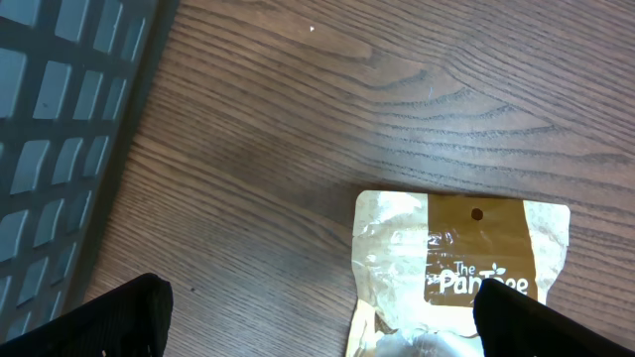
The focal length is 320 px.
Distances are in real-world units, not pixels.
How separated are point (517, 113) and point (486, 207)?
0.070 metres

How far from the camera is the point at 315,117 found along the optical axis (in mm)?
229

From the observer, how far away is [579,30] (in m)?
0.209

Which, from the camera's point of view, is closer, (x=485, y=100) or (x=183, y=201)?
(x=485, y=100)

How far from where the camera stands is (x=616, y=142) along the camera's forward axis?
21.4cm

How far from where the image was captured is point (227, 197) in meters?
0.241

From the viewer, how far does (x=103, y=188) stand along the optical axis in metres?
0.221

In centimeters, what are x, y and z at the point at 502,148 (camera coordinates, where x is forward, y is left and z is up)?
(22.1, -12.7, 2.1)

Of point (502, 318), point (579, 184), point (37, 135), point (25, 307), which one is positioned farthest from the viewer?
point (579, 184)

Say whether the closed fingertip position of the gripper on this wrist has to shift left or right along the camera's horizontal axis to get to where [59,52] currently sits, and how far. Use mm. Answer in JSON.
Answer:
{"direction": "left", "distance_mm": 110}

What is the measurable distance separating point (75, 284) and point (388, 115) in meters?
0.258

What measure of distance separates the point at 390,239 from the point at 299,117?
0.105 m

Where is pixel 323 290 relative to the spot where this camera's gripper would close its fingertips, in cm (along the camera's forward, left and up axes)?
(14.8, -0.5, -5.0)

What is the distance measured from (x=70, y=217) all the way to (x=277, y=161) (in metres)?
0.131

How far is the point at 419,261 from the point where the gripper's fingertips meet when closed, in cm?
11.3

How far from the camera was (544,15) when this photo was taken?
0.209 metres

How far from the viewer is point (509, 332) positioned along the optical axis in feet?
0.259

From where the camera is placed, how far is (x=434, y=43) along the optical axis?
21.7cm

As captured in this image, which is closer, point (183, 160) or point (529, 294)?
point (529, 294)

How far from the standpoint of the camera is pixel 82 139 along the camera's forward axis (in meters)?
0.173

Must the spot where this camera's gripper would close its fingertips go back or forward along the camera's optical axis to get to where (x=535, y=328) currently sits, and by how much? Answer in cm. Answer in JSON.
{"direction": "back", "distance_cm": 2.6}

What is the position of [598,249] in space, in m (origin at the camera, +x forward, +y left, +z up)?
(0.223, -0.196, -0.049)

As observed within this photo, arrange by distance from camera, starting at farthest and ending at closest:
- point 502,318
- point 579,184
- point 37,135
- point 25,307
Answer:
point 579,184 → point 25,307 → point 37,135 → point 502,318

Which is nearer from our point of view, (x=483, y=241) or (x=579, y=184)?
(x=483, y=241)

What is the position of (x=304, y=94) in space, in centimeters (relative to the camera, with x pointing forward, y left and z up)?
(22.8, 1.0, 6.0)

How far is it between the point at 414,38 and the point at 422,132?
6.4cm
